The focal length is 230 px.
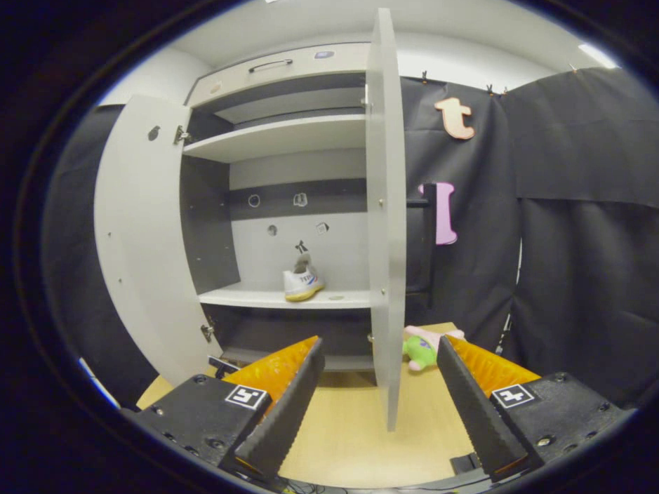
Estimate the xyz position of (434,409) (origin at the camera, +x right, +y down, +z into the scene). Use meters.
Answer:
(0.242, 0.483, 0.387)

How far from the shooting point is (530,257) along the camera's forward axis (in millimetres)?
711

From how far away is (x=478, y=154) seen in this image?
0.775 meters

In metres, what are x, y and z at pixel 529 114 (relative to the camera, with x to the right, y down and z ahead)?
(0.816, -0.705, 0.506)

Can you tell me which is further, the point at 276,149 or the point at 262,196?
the point at 262,196

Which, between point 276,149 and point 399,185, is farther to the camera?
point 276,149

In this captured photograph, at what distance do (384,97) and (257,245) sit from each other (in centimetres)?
72.5

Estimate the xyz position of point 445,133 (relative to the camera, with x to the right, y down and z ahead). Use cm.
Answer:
(49.5, -60.5, 80.7)

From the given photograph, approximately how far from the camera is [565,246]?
49.8 cm

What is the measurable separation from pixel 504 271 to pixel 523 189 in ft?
1.544

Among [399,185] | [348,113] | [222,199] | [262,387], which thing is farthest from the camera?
[222,199]

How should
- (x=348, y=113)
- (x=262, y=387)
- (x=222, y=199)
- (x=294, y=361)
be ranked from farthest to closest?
1. (x=222, y=199)
2. (x=348, y=113)
3. (x=294, y=361)
4. (x=262, y=387)

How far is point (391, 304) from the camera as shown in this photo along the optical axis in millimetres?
188

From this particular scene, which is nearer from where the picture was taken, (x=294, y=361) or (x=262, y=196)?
(x=294, y=361)

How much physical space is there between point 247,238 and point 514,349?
1.469 metres

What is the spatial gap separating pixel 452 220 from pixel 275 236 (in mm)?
738

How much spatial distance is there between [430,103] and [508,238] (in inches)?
33.33

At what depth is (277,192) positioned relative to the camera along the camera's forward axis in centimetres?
74.5

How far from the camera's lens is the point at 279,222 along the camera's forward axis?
0.764 m

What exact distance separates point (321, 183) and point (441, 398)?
83.2 centimetres

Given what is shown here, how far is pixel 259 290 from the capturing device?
631 mm

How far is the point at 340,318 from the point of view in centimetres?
74.8

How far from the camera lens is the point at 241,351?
57.1 cm
